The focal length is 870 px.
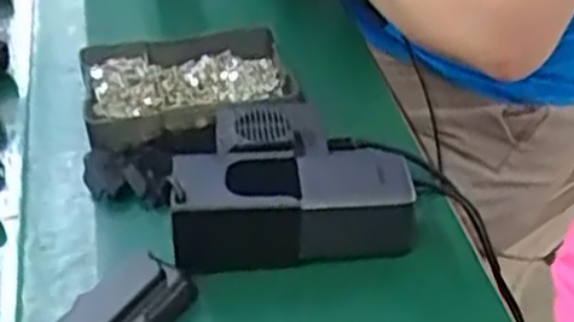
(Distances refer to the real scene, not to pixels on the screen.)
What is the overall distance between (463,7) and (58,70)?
1.185ft

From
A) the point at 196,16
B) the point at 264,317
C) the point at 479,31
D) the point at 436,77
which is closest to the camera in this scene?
the point at 264,317

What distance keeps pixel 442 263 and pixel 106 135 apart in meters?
0.26

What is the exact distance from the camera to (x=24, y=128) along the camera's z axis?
71.7 cm

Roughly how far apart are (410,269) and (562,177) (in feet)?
1.52

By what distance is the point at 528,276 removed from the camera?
0.98m

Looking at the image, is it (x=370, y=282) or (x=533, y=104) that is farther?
(x=533, y=104)

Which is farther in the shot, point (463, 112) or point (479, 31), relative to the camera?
point (463, 112)

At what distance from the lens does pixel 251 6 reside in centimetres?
106.9

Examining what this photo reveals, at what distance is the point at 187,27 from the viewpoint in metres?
1.01

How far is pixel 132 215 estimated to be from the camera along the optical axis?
0.62 meters

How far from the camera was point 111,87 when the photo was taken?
70.4cm

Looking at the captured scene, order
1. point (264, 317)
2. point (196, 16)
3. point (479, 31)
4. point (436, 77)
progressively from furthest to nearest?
point (196, 16) → point (436, 77) → point (479, 31) → point (264, 317)

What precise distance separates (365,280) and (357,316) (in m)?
0.04

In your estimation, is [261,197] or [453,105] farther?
[453,105]

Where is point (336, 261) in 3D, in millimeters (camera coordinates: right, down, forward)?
(33, 66, 569)

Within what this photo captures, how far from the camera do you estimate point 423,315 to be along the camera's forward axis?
513mm

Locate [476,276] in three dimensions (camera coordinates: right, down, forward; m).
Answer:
(0.118, 0.072, 0.535)

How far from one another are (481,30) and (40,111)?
0.37m

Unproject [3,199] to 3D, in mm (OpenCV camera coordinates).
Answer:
(-215, 30, 675)

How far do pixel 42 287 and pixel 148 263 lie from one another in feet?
0.23

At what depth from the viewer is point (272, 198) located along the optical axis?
1.786 ft

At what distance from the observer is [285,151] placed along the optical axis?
1.928 ft
